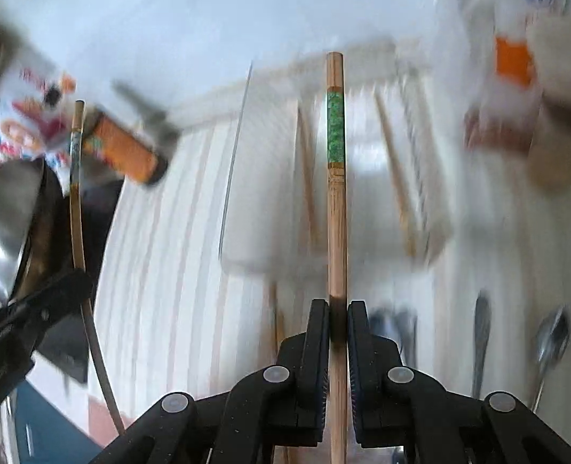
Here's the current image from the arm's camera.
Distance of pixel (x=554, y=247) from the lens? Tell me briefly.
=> About 9.0 inches from the camera.
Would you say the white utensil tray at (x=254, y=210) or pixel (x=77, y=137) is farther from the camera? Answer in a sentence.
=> I think the white utensil tray at (x=254, y=210).
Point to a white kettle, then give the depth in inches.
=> The camera can't see the white kettle from here.
